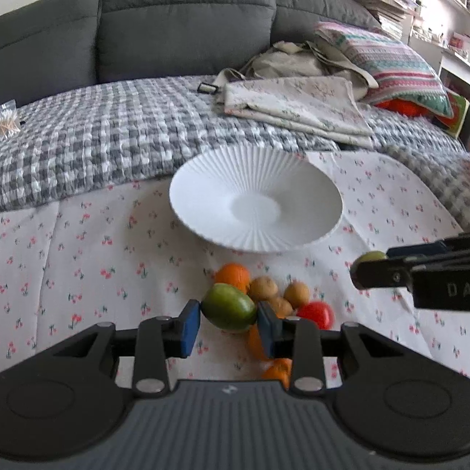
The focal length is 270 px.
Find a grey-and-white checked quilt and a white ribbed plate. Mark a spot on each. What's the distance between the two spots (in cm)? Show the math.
Grey-and-white checked quilt: at (86, 139), depth ≈ 36.8 cm
White ribbed plate: at (257, 199), depth ≈ 36.3 cm
Gap in the image plane ≈ 28.9 cm
Depth gap = 36.8 − 36.3 = 0.5 cm
Total distance = √(gap in the image plane² + depth gap²) = √(28.9² + 0.5²) = 28.9 cm
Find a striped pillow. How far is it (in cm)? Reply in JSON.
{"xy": [400, 71], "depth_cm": 49.6}
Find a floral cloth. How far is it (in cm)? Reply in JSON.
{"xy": [319, 106], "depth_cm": 51.8}
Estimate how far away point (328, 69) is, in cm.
59.6
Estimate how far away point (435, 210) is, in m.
0.34
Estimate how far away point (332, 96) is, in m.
0.52
